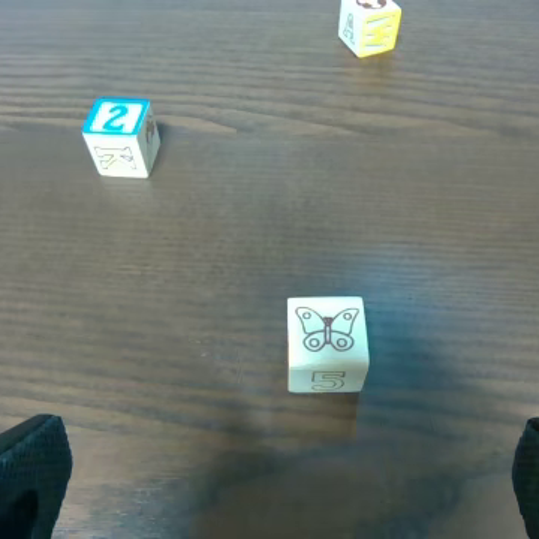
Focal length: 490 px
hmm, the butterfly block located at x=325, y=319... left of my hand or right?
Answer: right
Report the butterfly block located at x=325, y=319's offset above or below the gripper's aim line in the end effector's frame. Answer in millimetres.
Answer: 26 down
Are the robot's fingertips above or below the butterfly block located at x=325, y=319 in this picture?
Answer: below
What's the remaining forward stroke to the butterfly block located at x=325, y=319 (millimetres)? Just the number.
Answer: 88
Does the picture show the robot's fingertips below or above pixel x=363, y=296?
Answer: below
